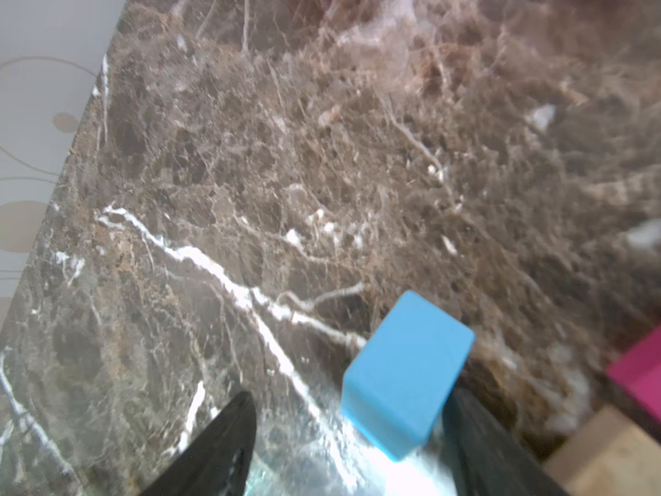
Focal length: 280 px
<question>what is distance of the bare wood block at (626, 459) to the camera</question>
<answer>2.5 inches.</answer>
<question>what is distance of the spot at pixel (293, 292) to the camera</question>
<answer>Around 5.1 inches.</answer>
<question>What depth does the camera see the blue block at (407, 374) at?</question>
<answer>3.5 inches, roughly.</answer>
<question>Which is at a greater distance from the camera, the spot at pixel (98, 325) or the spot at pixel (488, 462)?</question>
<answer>The spot at pixel (98, 325) is deeper.</answer>
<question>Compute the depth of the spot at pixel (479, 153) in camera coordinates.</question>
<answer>Depth: 3.8 inches.</answer>
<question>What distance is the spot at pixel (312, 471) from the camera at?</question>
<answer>I'd estimate 4.7 inches.</answer>
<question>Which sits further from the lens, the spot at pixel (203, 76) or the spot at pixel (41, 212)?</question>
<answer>The more distant is the spot at pixel (41, 212).</answer>
